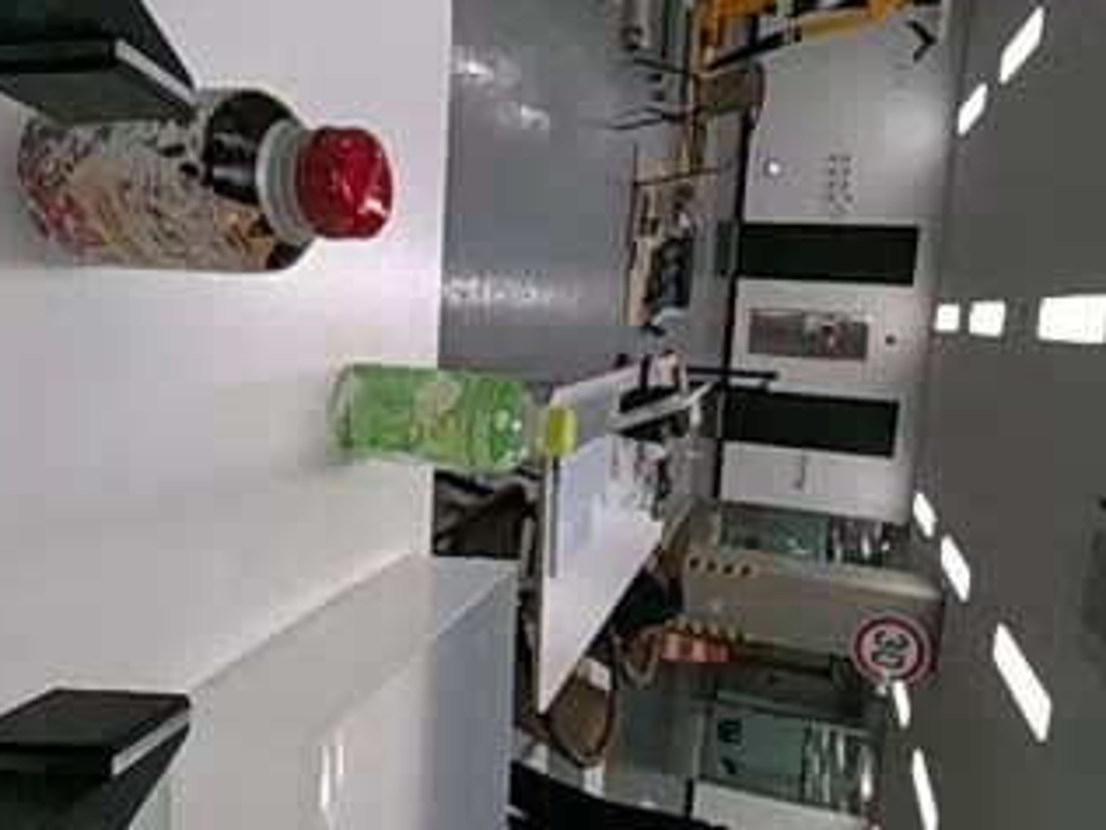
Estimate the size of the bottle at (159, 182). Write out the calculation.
Actual span ≈ 13.2 cm
Endpoints: (19, 182), (390, 182)
Span in the image = 390 - 19 = 371 px
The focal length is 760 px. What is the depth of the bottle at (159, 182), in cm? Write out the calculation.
Distance from the camera = focal length · actual span / span in the image = 760 · 13.2 / 371 = 27.0 cm
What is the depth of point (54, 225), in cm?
27.2
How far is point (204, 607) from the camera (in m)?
0.387
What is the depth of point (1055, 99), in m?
5.648
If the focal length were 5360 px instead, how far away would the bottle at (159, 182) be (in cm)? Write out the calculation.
Distance from the camera = focal length · actual span / span in the image = 5360 · 13.2 / 371 = 190.7 cm
